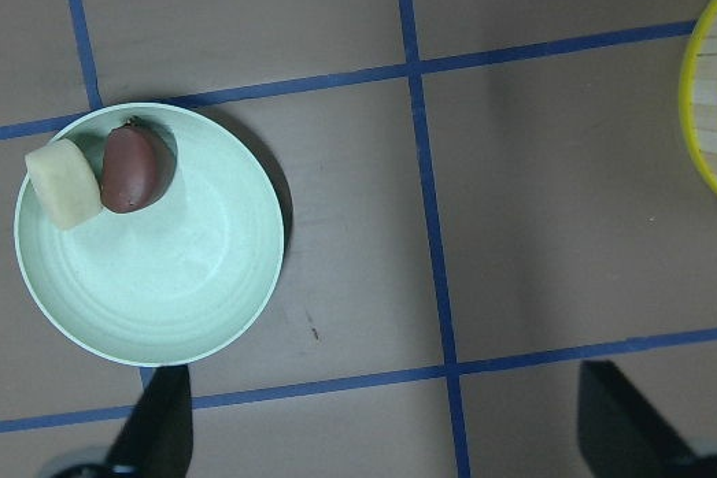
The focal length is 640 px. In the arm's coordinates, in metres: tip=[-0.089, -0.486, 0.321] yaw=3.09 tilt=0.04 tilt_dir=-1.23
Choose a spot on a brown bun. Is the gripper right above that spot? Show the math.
Brown bun: pixel (133, 166)
Going straight down, the gripper lands at: (358, 194)
Offset right in the picture ≈ -0.159 m
Offset up in the picture ≈ 0.029 m
Picture right, in the arm's axes = (cos(yaw), sin(yaw)) = (cos(3.09), sin(3.09)) = (-0.999, 0.052)
Picture up, in the arm's axes = (-sin(yaw), cos(yaw)) = (-0.052, -0.999)
Move = offset right × picture right + offset up × picture up = -0.159 × (-0.999, 0.052) + 0.029 × (-0.052, -0.999) = (0.157, -0.037) m
New position = tip + move = (-0.089, -0.486) + (0.157, -0.037) = (0.068, -0.523) m
Length of the move = √(0.157² + (-0.037)²) = 0.161 m
Lined up (within 0.02 m)? 0.161 ≥ 0.02, so no
